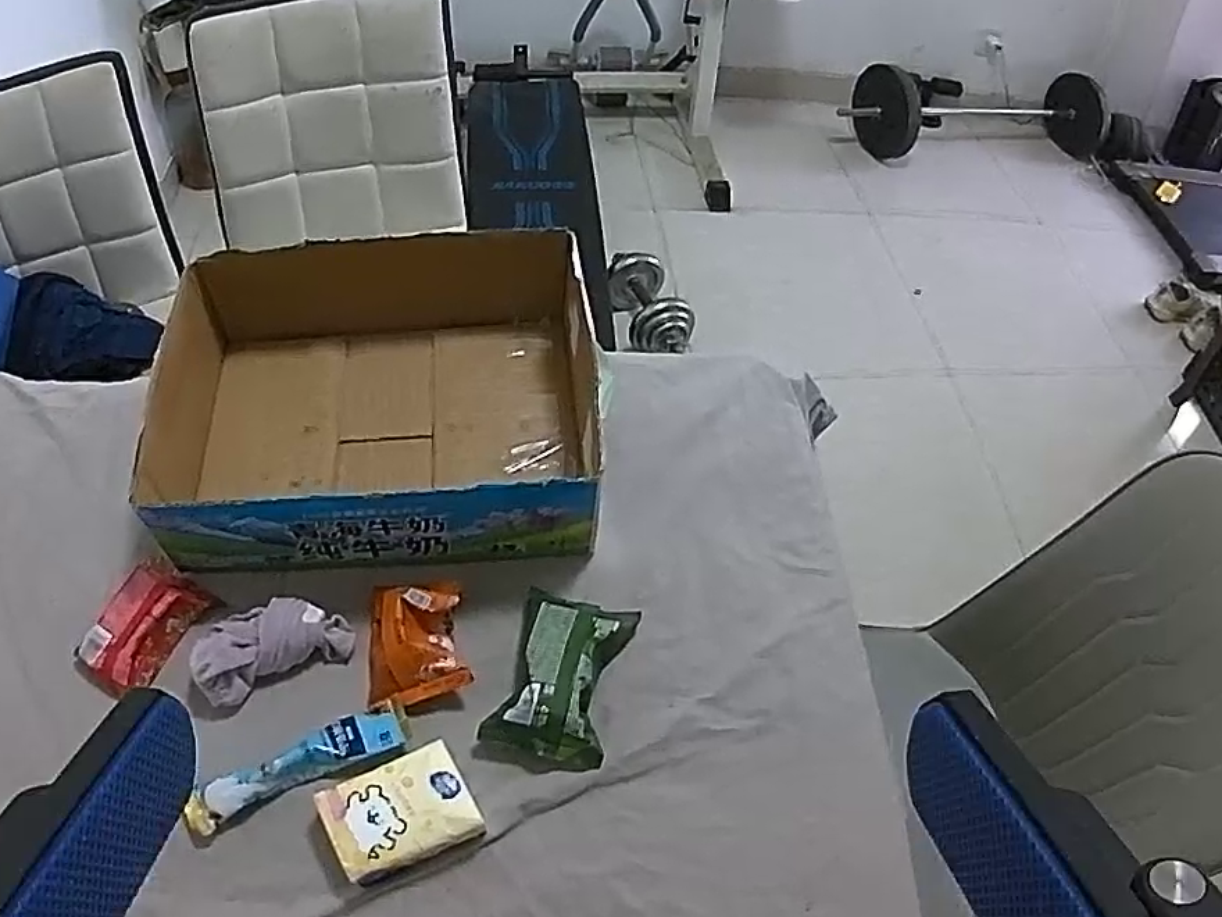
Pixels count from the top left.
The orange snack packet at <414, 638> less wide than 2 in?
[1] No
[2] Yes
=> [1]
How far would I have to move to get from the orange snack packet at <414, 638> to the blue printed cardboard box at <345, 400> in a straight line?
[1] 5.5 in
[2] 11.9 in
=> [2]
